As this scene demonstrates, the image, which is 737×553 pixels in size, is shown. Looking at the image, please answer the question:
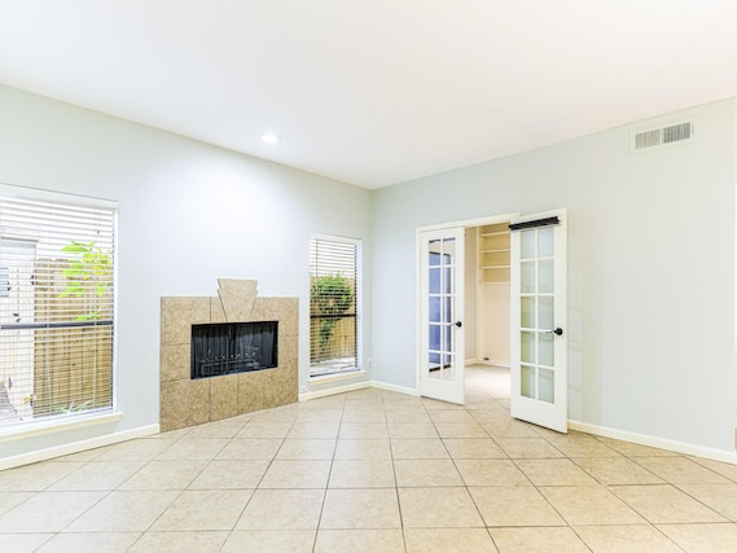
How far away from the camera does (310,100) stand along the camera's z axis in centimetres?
328

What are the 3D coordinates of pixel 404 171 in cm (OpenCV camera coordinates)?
(47, -136, 515)

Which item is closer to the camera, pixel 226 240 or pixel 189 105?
pixel 189 105

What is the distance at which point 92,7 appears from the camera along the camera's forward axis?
225 centimetres

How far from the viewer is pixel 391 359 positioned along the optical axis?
18.5ft

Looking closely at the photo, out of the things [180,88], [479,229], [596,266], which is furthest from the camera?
[479,229]

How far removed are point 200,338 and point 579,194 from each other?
415 cm

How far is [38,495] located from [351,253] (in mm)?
4097

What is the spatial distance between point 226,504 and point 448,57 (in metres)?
3.25

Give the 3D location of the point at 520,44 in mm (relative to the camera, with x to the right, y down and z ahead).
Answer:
(966, -1477, 2527)

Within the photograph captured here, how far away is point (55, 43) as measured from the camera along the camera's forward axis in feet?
8.48

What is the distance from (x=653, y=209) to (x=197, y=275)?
438cm

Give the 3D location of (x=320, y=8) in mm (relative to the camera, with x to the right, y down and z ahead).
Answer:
(-266, -1494, 2227)

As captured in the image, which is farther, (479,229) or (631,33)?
(479,229)

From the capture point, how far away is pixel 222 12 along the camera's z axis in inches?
89.8

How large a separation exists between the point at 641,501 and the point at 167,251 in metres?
4.31

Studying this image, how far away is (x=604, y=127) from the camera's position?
3748mm

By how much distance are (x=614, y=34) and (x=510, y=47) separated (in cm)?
61

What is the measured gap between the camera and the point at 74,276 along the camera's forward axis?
3421 millimetres

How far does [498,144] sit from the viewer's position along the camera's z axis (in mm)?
4210

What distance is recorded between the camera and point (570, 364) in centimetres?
393

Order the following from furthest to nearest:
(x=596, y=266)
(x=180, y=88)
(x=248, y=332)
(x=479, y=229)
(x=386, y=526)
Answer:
1. (x=479, y=229)
2. (x=248, y=332)
3. (x=596, y=266)
4. (x=180, y=88)
5. (x=386, y=526)

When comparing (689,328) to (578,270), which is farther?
(578,270)
